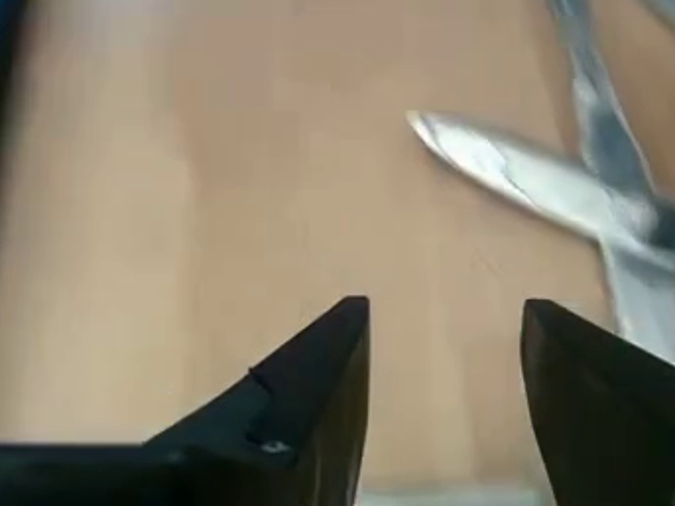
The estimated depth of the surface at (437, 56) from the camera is 24.3 cm.
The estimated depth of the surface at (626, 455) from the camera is 6.8 cm.
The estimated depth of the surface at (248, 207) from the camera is 24.6 cm.
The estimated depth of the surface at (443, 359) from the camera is 19.8 cm.
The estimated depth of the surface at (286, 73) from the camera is 26.6 cm.
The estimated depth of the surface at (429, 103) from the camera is 23.5 cm.
